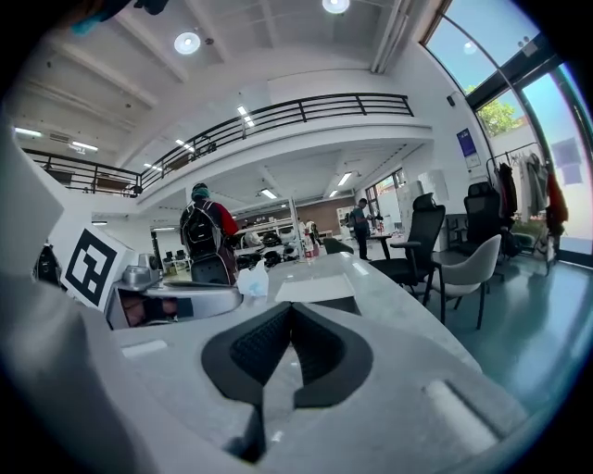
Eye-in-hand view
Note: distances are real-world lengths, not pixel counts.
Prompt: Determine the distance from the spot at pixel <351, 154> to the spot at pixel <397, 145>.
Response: about 1.24 m

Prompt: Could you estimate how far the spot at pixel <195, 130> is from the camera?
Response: about 2.48 m

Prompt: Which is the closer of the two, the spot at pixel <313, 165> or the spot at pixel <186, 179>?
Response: the spot at pixel <186, 179>

